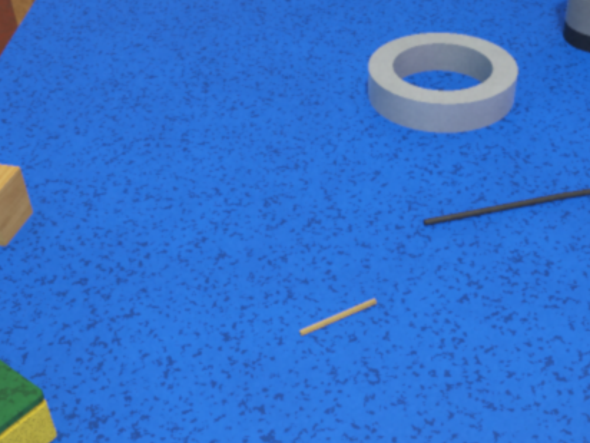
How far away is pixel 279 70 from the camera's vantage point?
72.5 centimetres

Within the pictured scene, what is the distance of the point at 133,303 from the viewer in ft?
1.68

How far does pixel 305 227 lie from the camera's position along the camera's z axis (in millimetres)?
560

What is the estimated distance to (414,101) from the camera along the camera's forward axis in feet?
2.08

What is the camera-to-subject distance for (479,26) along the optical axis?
77.6cm

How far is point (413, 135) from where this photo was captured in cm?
64.0

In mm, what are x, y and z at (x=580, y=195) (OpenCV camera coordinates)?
(186, -17, 572)

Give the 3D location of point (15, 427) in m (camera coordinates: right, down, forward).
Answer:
(-0.129, 0.095, 0.409)

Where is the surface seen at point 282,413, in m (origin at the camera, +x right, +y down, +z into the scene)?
(-0.006, 0.096, 0.441)

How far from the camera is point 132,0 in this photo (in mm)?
844

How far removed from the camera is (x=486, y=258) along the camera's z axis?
20.82 inches

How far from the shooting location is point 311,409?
44.3 cm
